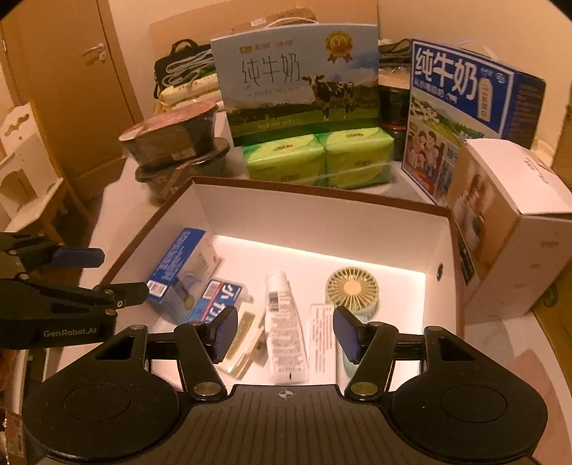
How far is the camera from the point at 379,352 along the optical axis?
0.07 meters

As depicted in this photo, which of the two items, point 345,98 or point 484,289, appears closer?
point 484,289

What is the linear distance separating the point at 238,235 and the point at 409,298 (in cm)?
26.6

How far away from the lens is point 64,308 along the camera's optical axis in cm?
10.8

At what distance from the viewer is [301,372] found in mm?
263

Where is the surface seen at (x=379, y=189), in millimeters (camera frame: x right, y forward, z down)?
(176, 471, -110)

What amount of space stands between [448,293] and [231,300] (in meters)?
0.24

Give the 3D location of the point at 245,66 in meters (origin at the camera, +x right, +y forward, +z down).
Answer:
(-0.061, 0.345, -0.283)

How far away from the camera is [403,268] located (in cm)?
34.0

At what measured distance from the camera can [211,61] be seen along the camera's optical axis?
79.8 centimetres

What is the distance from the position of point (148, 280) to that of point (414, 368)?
32.6 cm

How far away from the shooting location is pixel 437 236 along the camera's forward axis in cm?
27.9

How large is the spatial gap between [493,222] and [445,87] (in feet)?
0.82

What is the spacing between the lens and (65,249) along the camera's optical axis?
169 mm

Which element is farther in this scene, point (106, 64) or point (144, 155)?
point (106, 64)

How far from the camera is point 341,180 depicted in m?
0.46

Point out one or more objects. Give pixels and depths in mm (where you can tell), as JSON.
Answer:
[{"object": "blue flat case", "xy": [215, 303], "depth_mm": 309}, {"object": "small hand fan", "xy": [354, 286], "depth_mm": 298}, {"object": "blue carton", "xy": [179, 268], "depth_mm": 309}, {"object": "white tube", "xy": [286, 322], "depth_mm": 298}, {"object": "wooden door", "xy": [72, 89]}, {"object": "long white box", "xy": [322, 335], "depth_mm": 260}]
